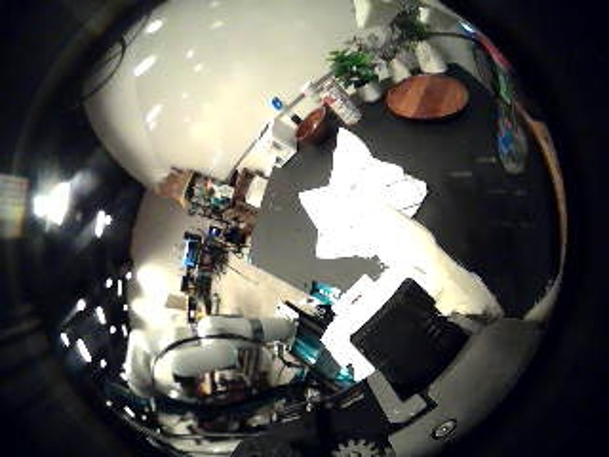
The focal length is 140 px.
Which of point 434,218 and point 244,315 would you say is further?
point 244,315

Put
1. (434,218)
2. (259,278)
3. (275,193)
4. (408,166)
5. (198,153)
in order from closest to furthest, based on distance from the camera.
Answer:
(434,218), (408,166), (275,193), (198,153), (259,278)

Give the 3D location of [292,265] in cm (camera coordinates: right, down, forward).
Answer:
(-3.9, 13.4, 48.5)

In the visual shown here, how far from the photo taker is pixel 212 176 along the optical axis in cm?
195.2

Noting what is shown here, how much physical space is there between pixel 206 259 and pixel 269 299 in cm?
328.3

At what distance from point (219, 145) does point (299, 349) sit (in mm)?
1704

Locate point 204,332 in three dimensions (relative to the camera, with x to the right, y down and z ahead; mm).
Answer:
(-271, 290, 284)

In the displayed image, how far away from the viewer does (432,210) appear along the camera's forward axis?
220 mm

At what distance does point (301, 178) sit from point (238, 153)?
1.10 m

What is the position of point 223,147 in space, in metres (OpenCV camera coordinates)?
(-0.811, -0.803, 1.230)

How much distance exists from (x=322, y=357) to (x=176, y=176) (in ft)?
8.84

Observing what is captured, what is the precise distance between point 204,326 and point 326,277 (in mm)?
374

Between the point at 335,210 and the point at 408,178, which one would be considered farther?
the point at 335,210

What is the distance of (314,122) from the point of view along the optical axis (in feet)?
1.94

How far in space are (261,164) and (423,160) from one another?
151.0 cm

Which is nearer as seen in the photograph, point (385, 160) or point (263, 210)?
point (385, 160)

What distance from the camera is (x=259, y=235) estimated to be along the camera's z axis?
75.6cm

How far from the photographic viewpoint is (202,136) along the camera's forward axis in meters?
1.06

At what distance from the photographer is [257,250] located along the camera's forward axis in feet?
2.35

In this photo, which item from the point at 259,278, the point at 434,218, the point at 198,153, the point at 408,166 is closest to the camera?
the point at 434,218

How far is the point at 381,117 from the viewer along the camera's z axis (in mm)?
368

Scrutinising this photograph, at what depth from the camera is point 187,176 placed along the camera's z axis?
175.5 cm

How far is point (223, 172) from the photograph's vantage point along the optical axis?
1773 millimetres
